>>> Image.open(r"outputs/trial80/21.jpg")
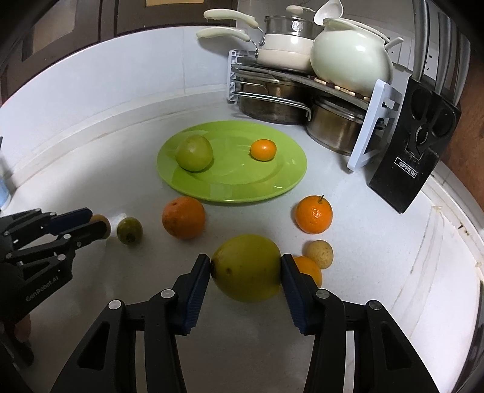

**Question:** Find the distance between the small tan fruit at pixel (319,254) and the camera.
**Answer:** Roughly 15.2 centimetres

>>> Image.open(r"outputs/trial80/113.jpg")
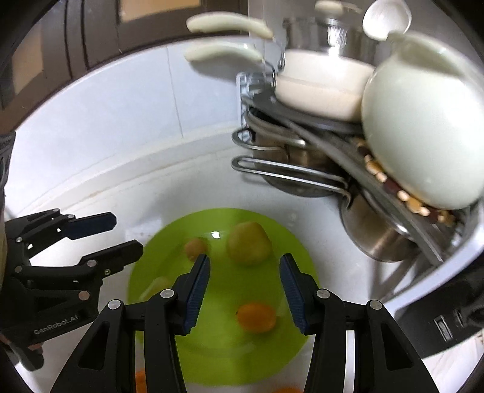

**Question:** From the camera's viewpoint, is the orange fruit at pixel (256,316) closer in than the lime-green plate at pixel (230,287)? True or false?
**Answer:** True

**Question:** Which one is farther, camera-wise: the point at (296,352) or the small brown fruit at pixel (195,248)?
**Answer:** The small brown fruit at pixel (195,248)

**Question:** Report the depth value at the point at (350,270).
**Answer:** Roughly 20.7 centimetres

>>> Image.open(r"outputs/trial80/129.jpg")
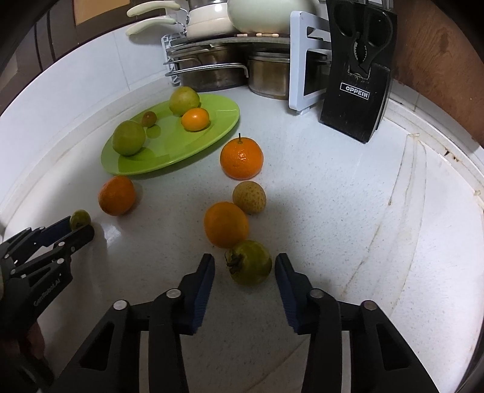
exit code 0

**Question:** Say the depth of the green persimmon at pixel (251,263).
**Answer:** Roughly 10.7 centimetres

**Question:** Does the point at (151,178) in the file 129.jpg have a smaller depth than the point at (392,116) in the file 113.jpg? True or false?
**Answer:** False

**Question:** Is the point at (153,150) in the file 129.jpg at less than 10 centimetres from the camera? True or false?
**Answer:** False

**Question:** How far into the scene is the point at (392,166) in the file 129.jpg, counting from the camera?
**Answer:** Roughly 18.6 centimetres

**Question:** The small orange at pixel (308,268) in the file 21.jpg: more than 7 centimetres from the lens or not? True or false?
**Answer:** True

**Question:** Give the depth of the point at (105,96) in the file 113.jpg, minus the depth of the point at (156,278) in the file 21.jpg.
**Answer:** 7.3 centimetres

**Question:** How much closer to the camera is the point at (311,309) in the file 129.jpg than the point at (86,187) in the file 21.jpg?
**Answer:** 15.1 centimetres

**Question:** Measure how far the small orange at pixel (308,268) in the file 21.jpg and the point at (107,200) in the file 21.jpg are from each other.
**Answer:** Roughly 25.5 centimetres

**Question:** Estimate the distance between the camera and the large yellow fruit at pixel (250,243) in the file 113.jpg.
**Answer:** Roughly 18.9 centimetres

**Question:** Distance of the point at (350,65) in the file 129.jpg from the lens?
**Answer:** Roughly 15.6 centimetres

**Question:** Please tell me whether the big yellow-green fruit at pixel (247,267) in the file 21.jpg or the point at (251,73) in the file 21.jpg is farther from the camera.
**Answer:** The point at (251,73) in the file 21.jpg

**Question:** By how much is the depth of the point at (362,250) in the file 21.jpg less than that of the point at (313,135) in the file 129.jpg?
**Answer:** 4.4 centimetres

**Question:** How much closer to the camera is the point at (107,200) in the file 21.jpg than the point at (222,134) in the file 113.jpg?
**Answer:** 16.9 centimetres

